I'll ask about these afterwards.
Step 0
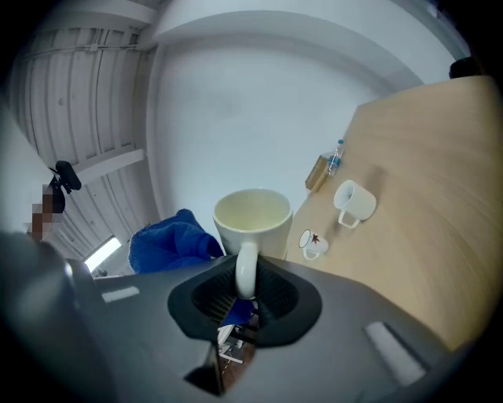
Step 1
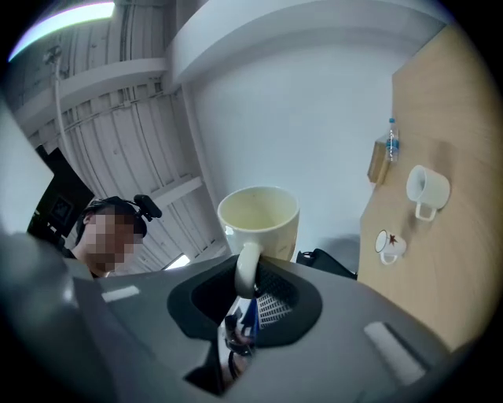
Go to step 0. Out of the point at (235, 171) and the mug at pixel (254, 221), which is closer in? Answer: The mug at pixel (254, 221).
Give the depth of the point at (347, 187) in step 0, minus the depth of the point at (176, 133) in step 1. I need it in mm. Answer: -1187 millimetres.
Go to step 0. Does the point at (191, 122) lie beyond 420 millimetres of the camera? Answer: Yes.
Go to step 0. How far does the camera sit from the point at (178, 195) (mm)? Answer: Roughly 1459 millimetres.
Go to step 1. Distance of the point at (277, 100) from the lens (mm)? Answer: Roughly 705 millimetres.
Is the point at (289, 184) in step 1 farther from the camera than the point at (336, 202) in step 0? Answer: Yes.
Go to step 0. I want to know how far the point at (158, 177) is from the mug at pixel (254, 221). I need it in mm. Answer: Roughly 1899 millimetres.
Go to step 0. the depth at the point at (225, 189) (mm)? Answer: Roughly 1152 millimetres.
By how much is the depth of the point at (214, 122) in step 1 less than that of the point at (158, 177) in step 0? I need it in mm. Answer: 305 millimetres.
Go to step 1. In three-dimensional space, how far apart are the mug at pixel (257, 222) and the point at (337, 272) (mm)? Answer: Roughly 1134 millimetres.
